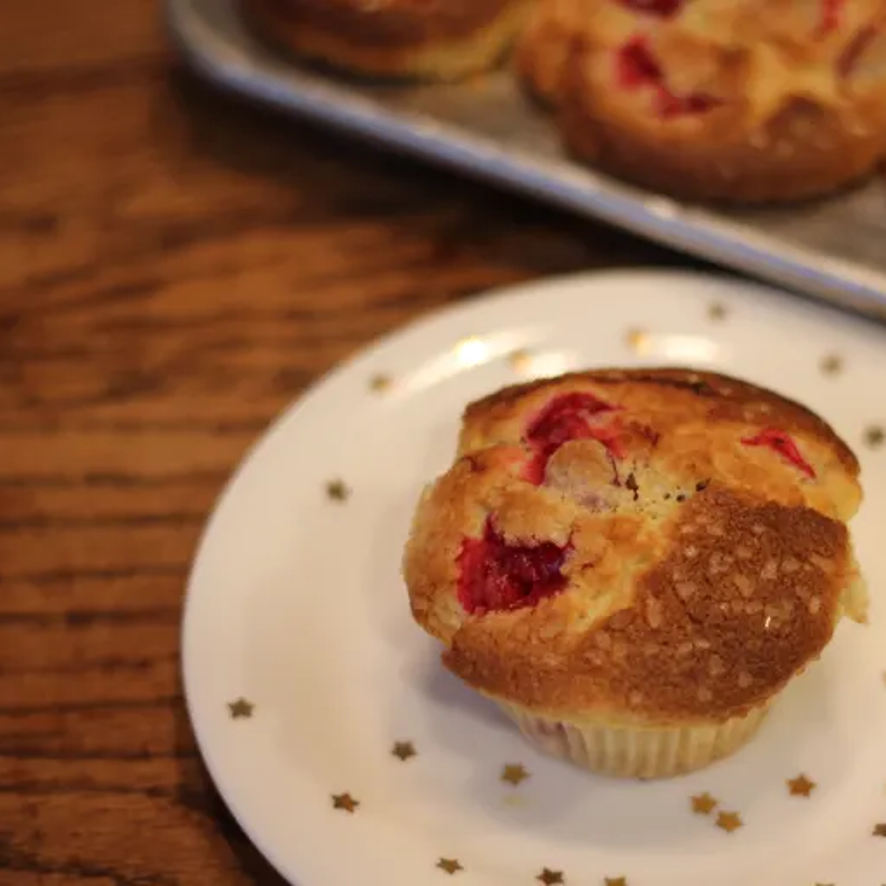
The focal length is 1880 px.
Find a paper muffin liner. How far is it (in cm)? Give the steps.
Location: (639, 741)
Edges: (521, 731), (746, 741)
Apparent size = sqrt((746 - 521)^2 + (741 - 731)^2) = 225 px
Physical size ≈ 4.3 cm
Distance = focal length * physical size / apparent size = 1880 * 4.3 / 225 = 35.9 cm
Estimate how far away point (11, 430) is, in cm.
43.9
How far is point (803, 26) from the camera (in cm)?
45.3
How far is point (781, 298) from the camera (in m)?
0.431
